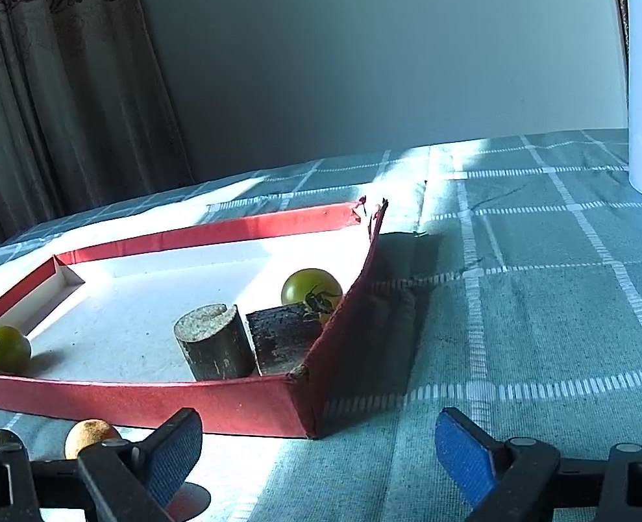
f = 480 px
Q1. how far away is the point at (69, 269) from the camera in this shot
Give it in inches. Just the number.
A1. 17.1

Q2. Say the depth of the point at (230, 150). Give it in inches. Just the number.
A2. 53.9

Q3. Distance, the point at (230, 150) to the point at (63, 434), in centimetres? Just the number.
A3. 122.0

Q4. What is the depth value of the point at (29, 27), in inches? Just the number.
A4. 36.5

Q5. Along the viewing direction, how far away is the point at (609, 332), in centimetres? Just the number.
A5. 20.7

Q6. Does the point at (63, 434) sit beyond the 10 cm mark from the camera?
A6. yep

